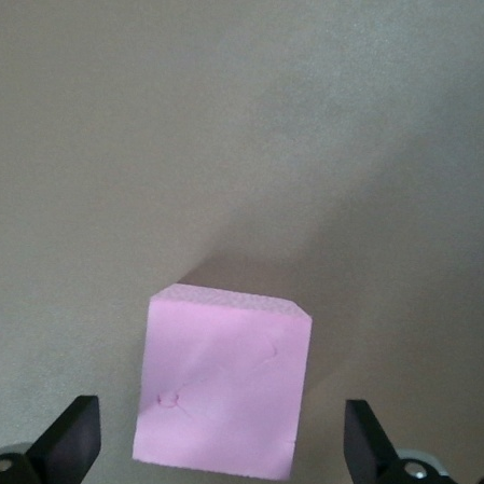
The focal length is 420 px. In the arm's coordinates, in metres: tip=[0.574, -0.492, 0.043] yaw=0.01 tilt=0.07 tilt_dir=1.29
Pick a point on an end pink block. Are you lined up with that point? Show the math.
End pink block: at (225, 350)
Spot straight below the gripper: (222, 421)
Error right in the image ≈ 0.002 m
Error up in the image ≈ 0.031 m
Image right, in the arm's axes = (cos(yaw), sin(yaw)) = (cos(0.01), sin(0.01)) = (1.000, 0.010)
Image up, in the arm's axes = (-sin(yaw), cos(yaw)) = (-0.010, 1.000)
Move = error right * image right + error up * image up = 0.002 * (1.000, 0.010) + 0.031 * (-0.010, 1.000) = (0.002, 0.031) m
Target = tip + move = (0.574, -0.492) + (0.002, 0.031) = (0.576, -0.461) m
Distance to move = sqrt(0.002^2 + 0.031^2) = 0.031 m
Lined up (within 0.02 m)? 0.031 >= 0.02, so no
